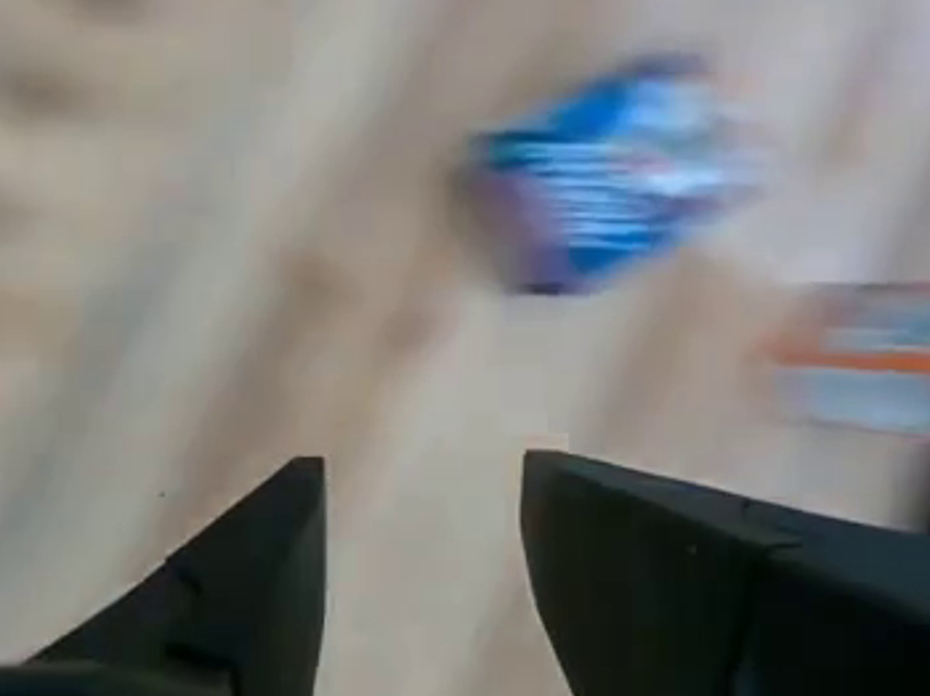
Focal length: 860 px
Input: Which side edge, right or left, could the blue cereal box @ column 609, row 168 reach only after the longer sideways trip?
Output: left
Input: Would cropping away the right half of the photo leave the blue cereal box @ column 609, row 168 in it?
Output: no
